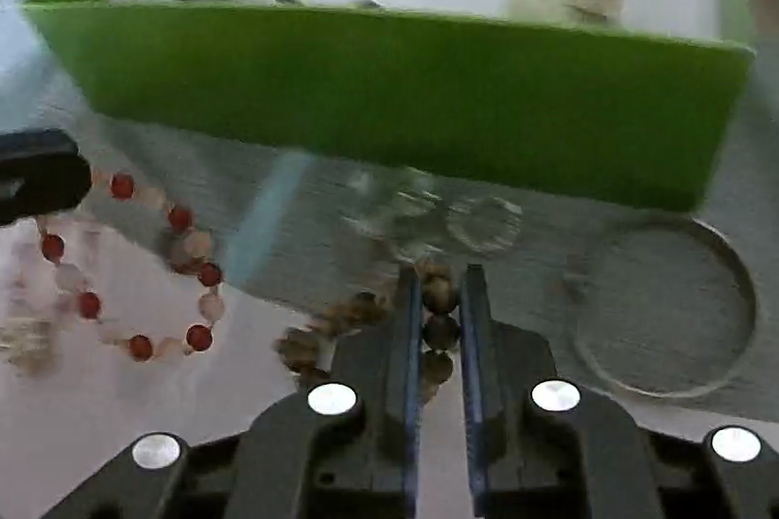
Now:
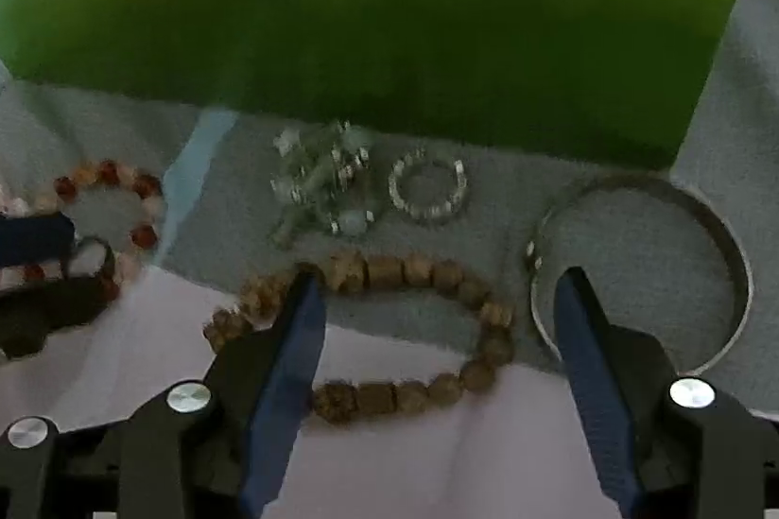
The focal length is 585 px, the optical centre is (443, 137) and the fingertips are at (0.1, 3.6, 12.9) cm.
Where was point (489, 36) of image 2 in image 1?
[542, 101]
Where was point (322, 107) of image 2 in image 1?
[390, 152]
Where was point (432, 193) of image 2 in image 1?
[488, 230]
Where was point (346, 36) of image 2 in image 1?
[419, 97]
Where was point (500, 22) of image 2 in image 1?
[552, 90]
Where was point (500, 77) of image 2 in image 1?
[551, 134]
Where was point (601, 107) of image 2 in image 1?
[637, 160]
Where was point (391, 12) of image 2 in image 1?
[460, 80]
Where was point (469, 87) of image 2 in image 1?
[523, 141]
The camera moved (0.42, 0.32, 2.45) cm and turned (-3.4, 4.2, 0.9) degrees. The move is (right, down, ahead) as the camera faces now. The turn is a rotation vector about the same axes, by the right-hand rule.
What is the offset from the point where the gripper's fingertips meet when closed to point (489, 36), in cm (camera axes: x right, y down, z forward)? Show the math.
Same point in image 1: (542, 101)
Lens distortion: small
Corrected for the turn = (542, 101) rotated by (3.4, -4.2, -0.9) degrees = (498, 65)
Parallax in y = 65 - 36 = 29 px
Pixels from centre = 65 - 137 = -72 px
Depth = (focal length × move down - pixels from centre × move ahead) / parallax = (585 × 0.32 - (-72) × 2.45) / 29 = (187.2 - (-176.4)) / 29 = 363.6 / 29 = 12.5 cm
Right of the camera = (x - centre x) × depth / focal length = (489 - 443) × 12.5 / 585 = 1.0 cm
Down from the camera = (y - centre y) × depth / focal length = (36 - 137) × 12.5 / 585 = -2.2 cm
From the fingertips = (right, down, depth) - fingertips = (1.0, -2.2, 12.5) - (0.1, 3.6, 12.9) = (0.9, -5.8, -0.4) cm
Between the fingers? no
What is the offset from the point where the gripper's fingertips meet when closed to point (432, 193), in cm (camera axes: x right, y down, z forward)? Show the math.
Same point in image 1: (488, 230)
Lens distortion: small
Corrected for the turn = (488, 230) rotated by (3.4, -4.2, -0.9) degrees = (446, 194)
Parallax in x = 446 - 432 = 14 px
Pixels from centre = 446 - 443 = 3 px
Depth = (focal length × move right - pixels from centre × move ahead) / parallax = (585 × 0.42 - 3 × 2.45) / 14 = (245.7 - 7.35) / 14 = 238.35 / 14 = 17.0 cm
Right of the camera = (x - centre x) × depth / focal length = (432 - 443) × 17.0 / 585 = -0.3 cm
Down from the camera = (y - centre y) × depth / focal length = (193 - 137) × 17.0 / 585 = 1.6 cm
From the fingertips = (right, down, depth) - fingertips = (-0.3, 1.6, 17.0) - (0.1, 3.6, 12.9) = (-0.4, -2.0, 4.1) cm
Between the fingers? no
